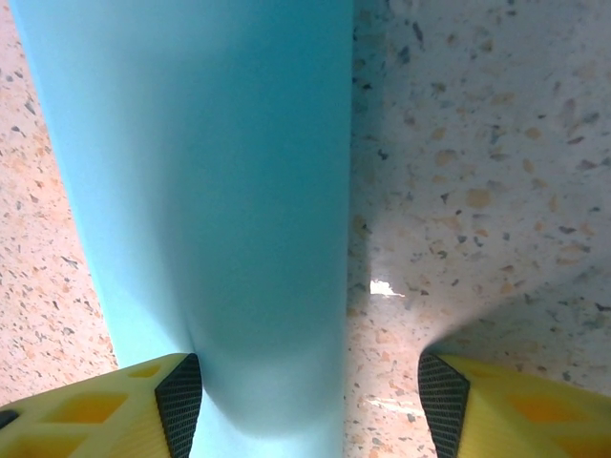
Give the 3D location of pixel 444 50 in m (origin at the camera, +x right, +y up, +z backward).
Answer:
(0.024, 0.031, -0.063)

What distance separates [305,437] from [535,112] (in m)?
0.107

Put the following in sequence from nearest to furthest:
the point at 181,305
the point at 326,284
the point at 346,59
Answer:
1. the point at 346,59
2. the point at 326,284
3. the point at 181,305

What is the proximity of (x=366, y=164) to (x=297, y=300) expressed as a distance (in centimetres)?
3.9

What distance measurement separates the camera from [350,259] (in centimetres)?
8.7

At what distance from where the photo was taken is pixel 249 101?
0.256ft

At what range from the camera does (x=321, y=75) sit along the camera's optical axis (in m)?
0.071

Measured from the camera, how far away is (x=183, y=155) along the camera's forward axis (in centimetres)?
8.9

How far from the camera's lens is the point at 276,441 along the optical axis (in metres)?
0.119

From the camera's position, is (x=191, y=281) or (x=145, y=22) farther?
(x=191, y=281)

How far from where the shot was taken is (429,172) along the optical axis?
0.239 ft

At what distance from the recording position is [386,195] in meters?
0.078

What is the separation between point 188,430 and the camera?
3.39 inches

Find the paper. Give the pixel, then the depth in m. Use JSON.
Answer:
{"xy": [210, 191], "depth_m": 0.091}

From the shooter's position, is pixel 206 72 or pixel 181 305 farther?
pixel 181 305

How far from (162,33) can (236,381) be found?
9.6 cm

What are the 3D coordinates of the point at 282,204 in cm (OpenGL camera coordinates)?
(-0.6, 0.6, -8.5)

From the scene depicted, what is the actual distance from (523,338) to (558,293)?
0.043ft
